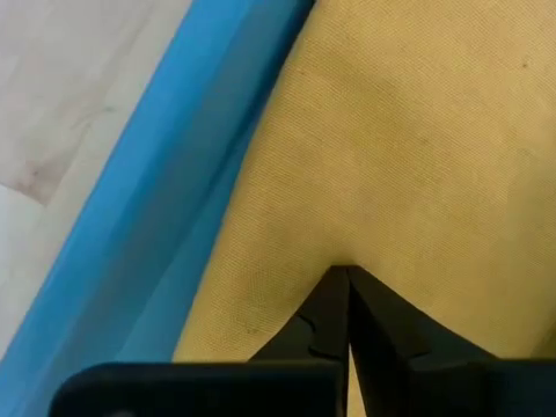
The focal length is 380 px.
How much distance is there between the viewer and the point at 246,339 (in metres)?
0.102

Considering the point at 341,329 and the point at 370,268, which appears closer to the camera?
the point at 341,329

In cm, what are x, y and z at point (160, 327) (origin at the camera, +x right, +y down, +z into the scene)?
(-3.1, 3.2, 10.2)

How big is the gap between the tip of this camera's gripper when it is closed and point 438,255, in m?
0.028

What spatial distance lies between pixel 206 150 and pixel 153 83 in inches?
0.71

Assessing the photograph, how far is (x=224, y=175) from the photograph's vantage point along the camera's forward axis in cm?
9.6

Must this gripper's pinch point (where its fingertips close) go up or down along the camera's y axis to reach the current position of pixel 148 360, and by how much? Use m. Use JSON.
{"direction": "down", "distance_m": 0.021}

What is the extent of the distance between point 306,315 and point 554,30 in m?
0.094

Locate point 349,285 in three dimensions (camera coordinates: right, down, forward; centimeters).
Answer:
(1.7, 1.9, 9.0)

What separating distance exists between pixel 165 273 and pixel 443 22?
9.3cm

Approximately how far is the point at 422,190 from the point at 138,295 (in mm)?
78

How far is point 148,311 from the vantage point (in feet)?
0.328

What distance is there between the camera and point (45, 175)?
92 mm

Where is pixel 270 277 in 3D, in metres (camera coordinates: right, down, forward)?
(-0.002, 0.018, 0.099)

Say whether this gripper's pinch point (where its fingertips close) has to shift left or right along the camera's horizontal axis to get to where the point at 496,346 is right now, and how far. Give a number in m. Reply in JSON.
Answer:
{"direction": "right", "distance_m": 0.048}

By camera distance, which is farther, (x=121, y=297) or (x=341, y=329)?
(x=121, y=297)

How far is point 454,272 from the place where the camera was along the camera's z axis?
10.3 centimetres

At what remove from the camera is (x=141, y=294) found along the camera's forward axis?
9.7cm

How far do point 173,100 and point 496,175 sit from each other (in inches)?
3.34

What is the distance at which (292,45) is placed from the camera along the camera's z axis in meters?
0.092

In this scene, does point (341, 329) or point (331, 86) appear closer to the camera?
point (341, 329)

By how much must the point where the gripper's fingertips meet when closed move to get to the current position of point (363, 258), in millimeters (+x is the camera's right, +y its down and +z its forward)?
(5, -6, -7)

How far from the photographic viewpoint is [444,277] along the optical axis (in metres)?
0.104

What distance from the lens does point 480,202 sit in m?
0.099

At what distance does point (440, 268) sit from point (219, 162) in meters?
0.067
